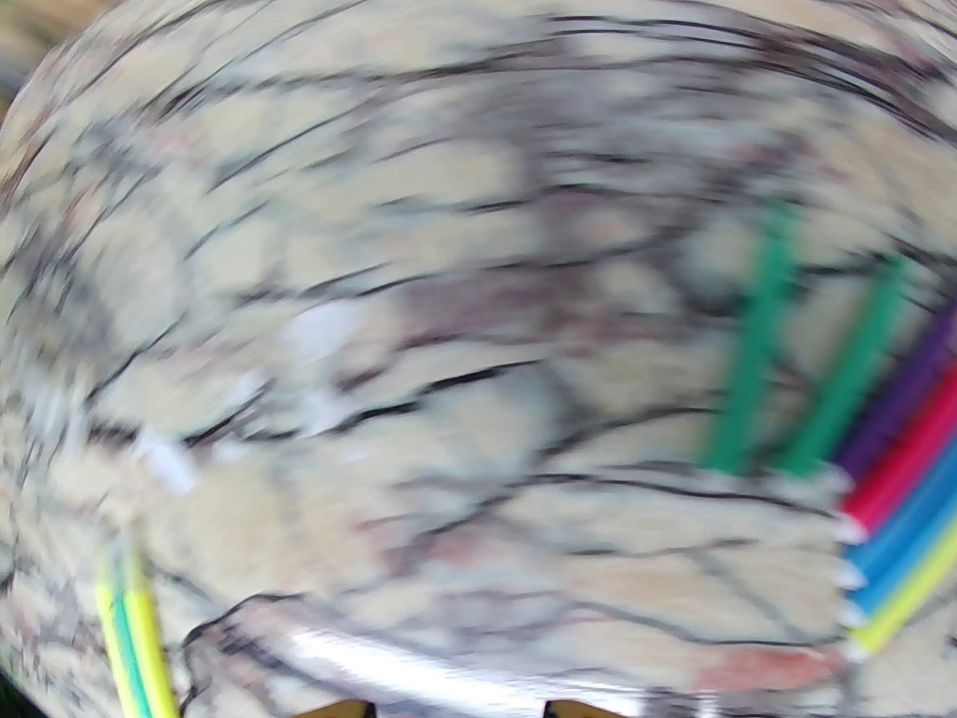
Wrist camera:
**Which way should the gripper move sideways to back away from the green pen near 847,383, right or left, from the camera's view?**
left

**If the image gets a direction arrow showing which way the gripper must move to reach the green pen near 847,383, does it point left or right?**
right

